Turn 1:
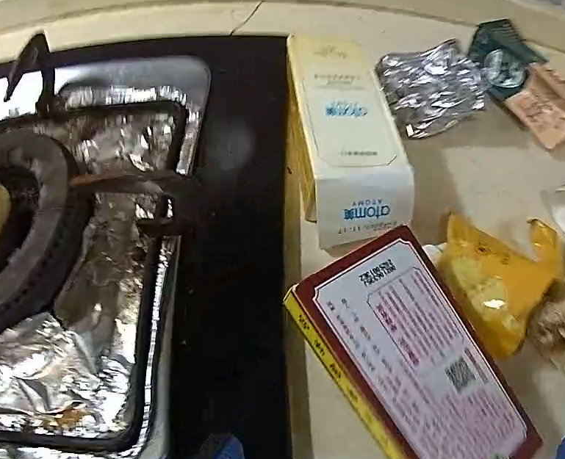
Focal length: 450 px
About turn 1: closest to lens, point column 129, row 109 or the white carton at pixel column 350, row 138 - The white carton at pixel column 350, row 138.
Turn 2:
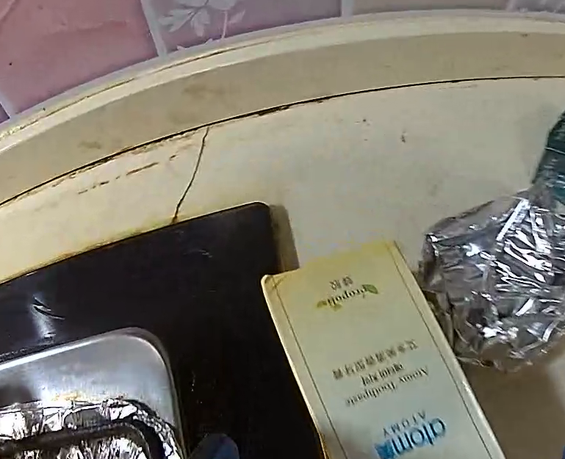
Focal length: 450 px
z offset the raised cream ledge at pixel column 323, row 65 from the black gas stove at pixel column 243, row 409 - 0.071 m.
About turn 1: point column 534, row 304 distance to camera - 0.192 m.
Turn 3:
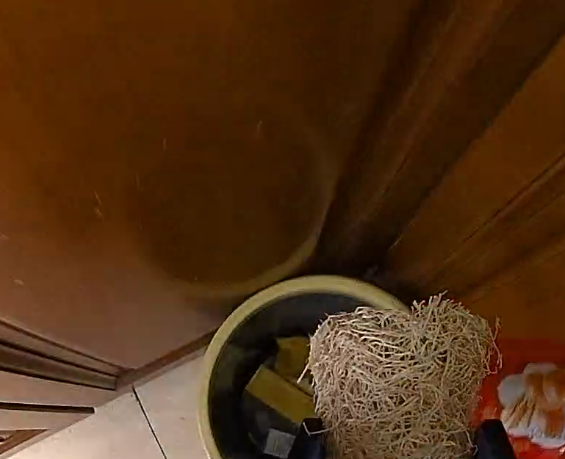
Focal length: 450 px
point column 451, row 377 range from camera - 0.093 m.
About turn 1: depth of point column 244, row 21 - 0.352 m.
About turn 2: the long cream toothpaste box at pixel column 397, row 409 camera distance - 0.127 m.
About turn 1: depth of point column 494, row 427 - 0.174 m.
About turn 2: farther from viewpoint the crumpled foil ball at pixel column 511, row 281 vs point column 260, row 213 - Point column 260, row 213.
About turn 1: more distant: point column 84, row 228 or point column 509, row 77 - Point column 509, row 77.
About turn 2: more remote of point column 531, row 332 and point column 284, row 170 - Point column 284, row 170.
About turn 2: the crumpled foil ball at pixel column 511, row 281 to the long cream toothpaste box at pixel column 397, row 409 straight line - 0.067 m.
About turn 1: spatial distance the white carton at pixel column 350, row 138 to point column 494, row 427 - 0.160 m.
